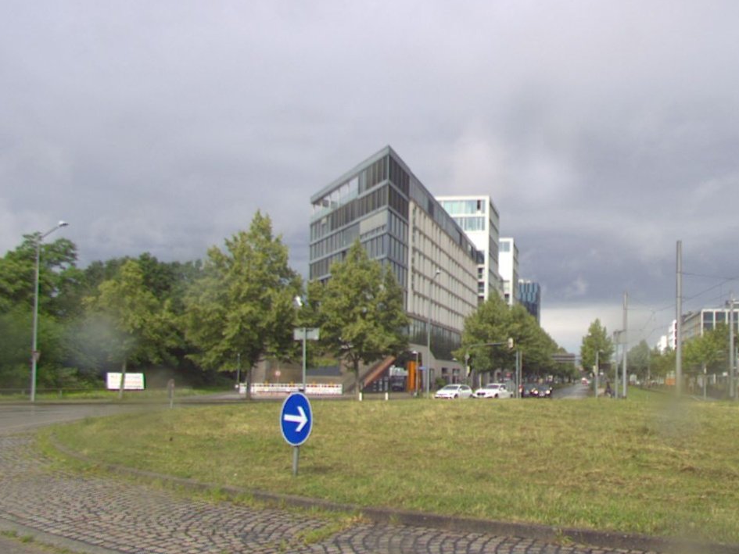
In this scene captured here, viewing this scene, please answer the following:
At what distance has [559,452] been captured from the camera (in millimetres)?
10635

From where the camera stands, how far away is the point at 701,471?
341 inches

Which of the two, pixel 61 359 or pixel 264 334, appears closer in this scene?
pixel 264 334

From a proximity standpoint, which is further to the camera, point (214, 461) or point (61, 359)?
point (61, 359)

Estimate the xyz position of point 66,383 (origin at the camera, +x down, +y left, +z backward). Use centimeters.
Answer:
(910, 2590, -7129)

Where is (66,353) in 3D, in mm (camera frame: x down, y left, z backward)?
(6954, 27199, -75284)

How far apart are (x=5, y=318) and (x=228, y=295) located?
2323cm

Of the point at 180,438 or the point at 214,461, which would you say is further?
the point at 180,438

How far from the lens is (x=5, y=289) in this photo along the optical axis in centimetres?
7501

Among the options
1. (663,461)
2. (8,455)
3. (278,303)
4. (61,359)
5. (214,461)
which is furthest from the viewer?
(61,359)

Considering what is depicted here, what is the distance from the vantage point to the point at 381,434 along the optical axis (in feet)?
49.1

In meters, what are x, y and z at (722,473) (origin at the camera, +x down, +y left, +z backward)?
(2.23, -4.15, -8.60)

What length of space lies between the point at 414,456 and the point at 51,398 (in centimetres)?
5204

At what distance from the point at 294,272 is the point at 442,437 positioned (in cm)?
4704

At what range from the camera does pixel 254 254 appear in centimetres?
6051

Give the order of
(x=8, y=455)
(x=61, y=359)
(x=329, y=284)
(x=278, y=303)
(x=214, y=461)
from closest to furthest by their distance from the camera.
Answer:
(x=214, y=461) < (x=8, y=455) < (x=278, y=303) < (x=329, y=284) < (x=61, y=359)

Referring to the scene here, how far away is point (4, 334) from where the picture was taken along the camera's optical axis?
214 feet

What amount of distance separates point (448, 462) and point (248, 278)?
4813 centimetres

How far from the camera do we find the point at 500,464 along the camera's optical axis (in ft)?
31.9

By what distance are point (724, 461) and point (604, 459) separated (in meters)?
1.68

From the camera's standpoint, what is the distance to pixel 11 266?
77.8m

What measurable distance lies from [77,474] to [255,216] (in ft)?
164

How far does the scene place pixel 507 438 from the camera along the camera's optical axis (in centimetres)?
1355
